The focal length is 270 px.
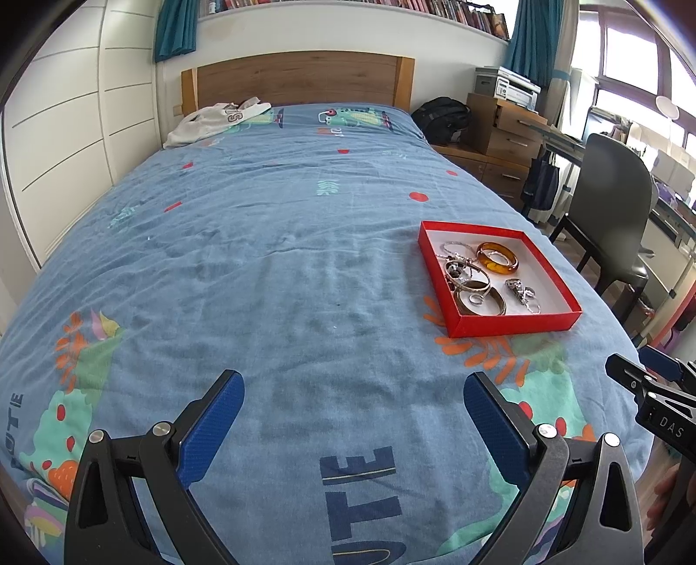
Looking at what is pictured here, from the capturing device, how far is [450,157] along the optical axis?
4.695 ft

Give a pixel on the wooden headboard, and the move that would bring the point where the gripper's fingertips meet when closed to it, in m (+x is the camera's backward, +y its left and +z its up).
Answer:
(296, 78), offset (-1.109, 0.362, 1.398)

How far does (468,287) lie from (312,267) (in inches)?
7.96

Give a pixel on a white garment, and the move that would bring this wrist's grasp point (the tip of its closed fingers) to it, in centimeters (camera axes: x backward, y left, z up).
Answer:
[215, 119], offset (-90.6, 72.1, 95.5)

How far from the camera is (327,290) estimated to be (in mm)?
312

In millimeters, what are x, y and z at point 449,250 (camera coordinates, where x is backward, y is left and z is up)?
(-408, -154, 73)

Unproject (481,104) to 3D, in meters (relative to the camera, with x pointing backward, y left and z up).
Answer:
(-1.293, -0.850, 1.274)

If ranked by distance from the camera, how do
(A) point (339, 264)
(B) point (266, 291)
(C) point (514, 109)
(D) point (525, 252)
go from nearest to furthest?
(B) point (266, 291) < (A) point (339, 264) < (D) point (525, 252) < (C) point (514, 109)

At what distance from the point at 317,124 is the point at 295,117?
14.4 centimetres

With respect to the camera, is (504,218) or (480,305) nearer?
(480,305)

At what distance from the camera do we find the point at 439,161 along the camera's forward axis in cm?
83.9

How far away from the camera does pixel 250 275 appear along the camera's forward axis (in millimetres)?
326

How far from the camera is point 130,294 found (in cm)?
28.8

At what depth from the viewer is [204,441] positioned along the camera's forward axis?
69mm

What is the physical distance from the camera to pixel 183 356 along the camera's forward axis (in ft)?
0.785

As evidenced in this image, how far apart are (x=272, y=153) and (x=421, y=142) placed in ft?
2.413

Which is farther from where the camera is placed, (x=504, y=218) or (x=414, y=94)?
(x=414, y=94)

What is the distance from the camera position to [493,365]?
25.0 centimetres

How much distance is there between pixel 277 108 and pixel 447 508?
165.2 centimetres
